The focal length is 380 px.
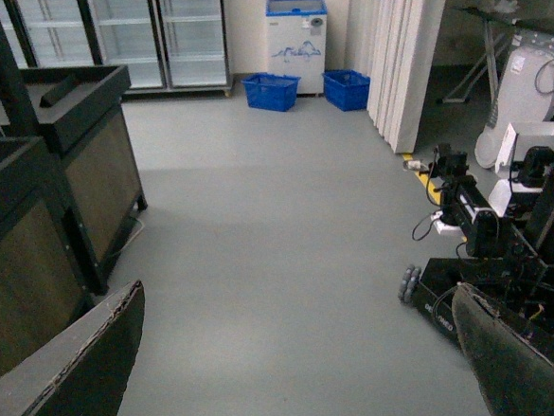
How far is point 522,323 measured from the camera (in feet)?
0.269

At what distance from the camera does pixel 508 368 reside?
81mm

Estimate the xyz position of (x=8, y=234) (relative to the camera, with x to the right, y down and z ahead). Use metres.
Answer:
(-0.639, 0.063, 0.874)

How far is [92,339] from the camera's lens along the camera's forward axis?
0.242ft

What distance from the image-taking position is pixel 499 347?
0.272ft

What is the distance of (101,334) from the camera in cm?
7.6

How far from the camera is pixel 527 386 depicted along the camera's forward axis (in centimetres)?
7.6

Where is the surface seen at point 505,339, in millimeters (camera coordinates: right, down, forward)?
(49, 28, 81)

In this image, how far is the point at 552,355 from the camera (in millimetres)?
72

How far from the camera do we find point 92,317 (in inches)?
3.14

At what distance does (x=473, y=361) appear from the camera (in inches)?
3.63
